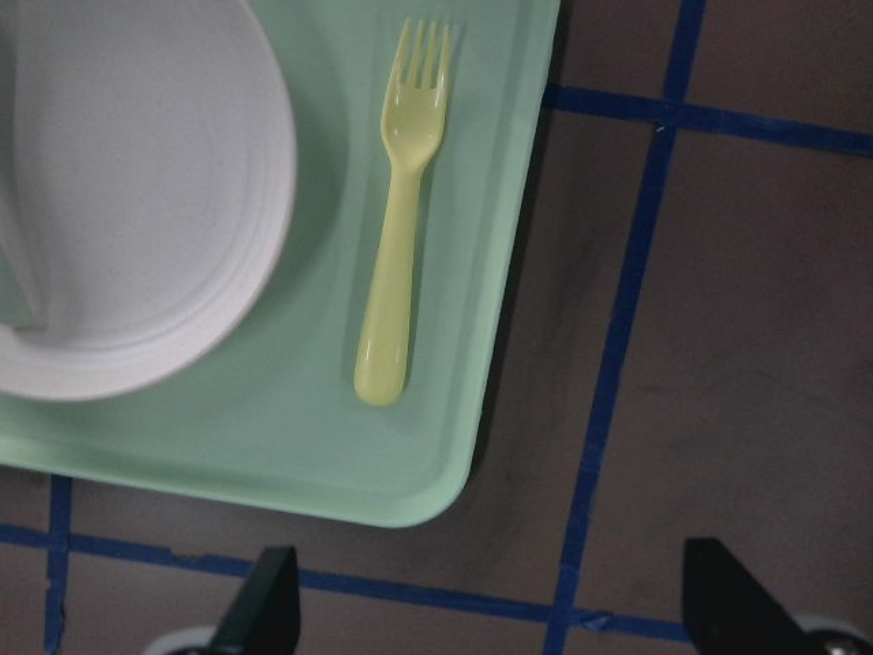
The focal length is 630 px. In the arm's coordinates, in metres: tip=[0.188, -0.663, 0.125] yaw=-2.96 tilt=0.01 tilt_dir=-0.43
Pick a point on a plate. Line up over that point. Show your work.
Plate: at (138, 205)
Going straight down, the gripper lands at: (472, 436)
Gap right in the picture ≈ -0.139 m
Gap up in the picture ≈ 0.103 m
Picture right, in the arm's axes = (cos(yaw), sin(yaw)) = (cos(-2.96), sin(-2.96)) = (-0.984, -0.181)
Picture up, in the arm's axes = (-sin(yaw), cos(yaw)) = (0.181, -0.984)
Move = gap right * picture right + gap up * picture up = -0.139 * (-0.984, -0.181) + 0.103 * (0.181, -0.984) = (0.155, -0.076) m
Goal = tip + move = (0.188, -0.663) + (0.155, -0.076) = (0.343, -0.739) m
Distance to move = sqrt(0.155^2 + (-0.076)^2) = 0.173 m
Already lined up (within 0.02 m)? 0.173 >= 0.02, so no
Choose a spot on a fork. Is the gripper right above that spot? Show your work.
Fork: at (398, 232)
Going straight down, the gripper lands at: (472, 436)
Gap right in the picture ≈ -0.030 m
Gap up in the picture ≈ 0.088 m
Picture right, in the arm's axes = (cos(yaw), sin(yaw)) = (cos(-2.96), sin(-2.96)) = (-0.984, -0.181)
Picture up, in the arm's axes = (-sin(yaw), cos(yaw)) = (0.181, -0.984)
Move = gap right * picture right + gap up * picture up = -0.030 * (-0.984, -0.181) + 0.088 * (0.181, -0.984) = (0.045, -0.081) m
Goal = tip + move = (0.188, -0.663) + (0.045, -0.081) = (0.233, -0.744) m
Distance to move = sqrt(0.045^2 + (-0.081)^2) = 0.093 m
Lined up (within 0.02 m)? 0.093 >= 0.02, so no
